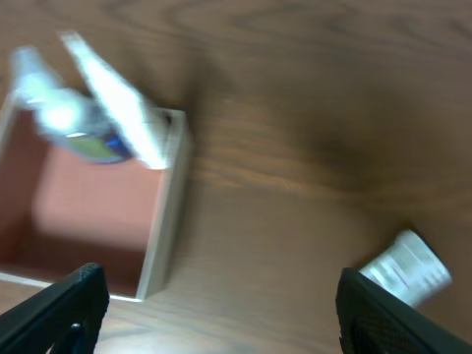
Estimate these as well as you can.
Advance the TCP 0.12 metres along its approach direction: would it remain short of the container at column 74, row 216? yes
Camera view: the container at column 74, row 216 left or right of the gripper? Reply in plain English. From what I can see, left.
